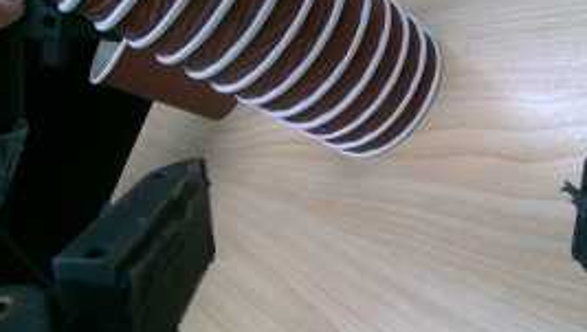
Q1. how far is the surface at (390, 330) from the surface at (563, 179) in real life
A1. around 10.2 cm

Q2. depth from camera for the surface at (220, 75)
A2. around 21.3 cm

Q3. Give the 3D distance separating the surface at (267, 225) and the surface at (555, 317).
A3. around 19.8 cm

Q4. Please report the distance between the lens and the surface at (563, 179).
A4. around 17.5 cm

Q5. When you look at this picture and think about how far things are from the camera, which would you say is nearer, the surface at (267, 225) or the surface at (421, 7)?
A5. the surface at (421, 7)

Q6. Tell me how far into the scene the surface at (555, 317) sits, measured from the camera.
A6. around 16.2 cm

